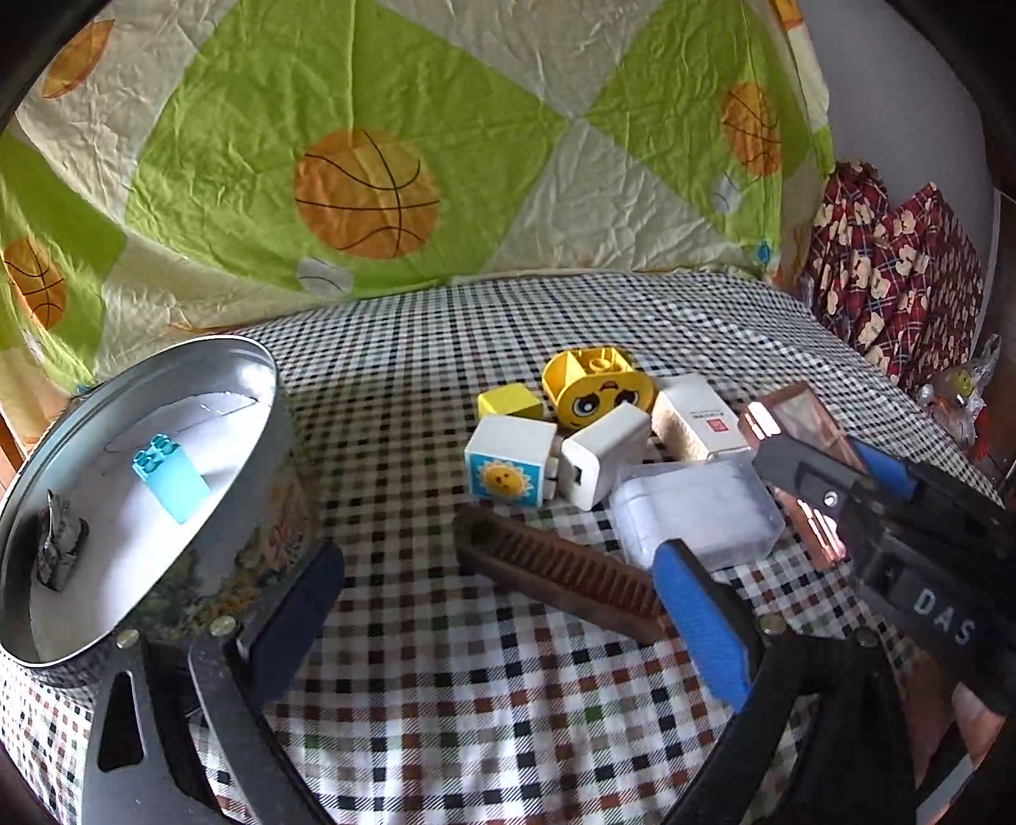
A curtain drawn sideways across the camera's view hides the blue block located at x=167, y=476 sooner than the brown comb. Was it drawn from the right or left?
Left.

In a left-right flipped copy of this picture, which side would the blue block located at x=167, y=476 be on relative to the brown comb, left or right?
Right.

